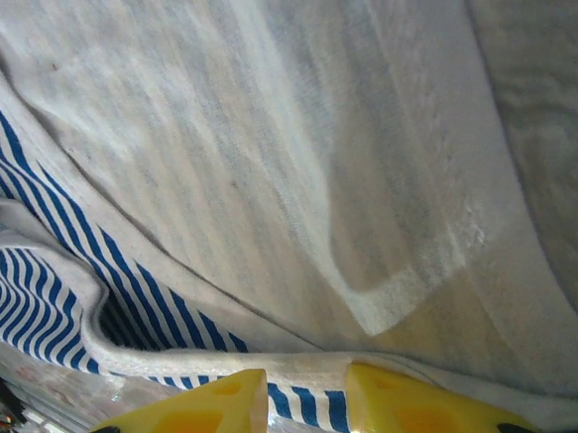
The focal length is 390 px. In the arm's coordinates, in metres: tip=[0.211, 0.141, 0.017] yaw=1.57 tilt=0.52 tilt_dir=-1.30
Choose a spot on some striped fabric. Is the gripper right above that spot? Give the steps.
Striped fabric: pixel (148, 317)
Spot straight below the gripper: (315, 373)
Error right in the image ≈ -0.066 m
Error up in the image ≈ -0.013 m (as if seen from straight overhead; perspective puts the point's pixel above the landing spot)
Image right, in the arm's axes = (cos(yaw), sin(yaw)) = (cos(1.57), sin(1.57)) = (0.001, 1.000)
Image up, in the arm's axes = (-sin(yaw), cos(yaw)) = (-1.000, 0.001)
Move = error right × image right + error up × image up = -0.066 × (0.001, 1.000) + (-0.013) × (-1.000, 0.001) = (0.013, -0.066) m
New position = tip + move = (0.211, 0.141) + (0.013, -0.066) = (0.224, 0.075) m
Length of the move = √(0.013² + (-0.066)²) = 0.067 m
Lined up (within 0.02 m)? 0.067 ≥ 0.02, so no
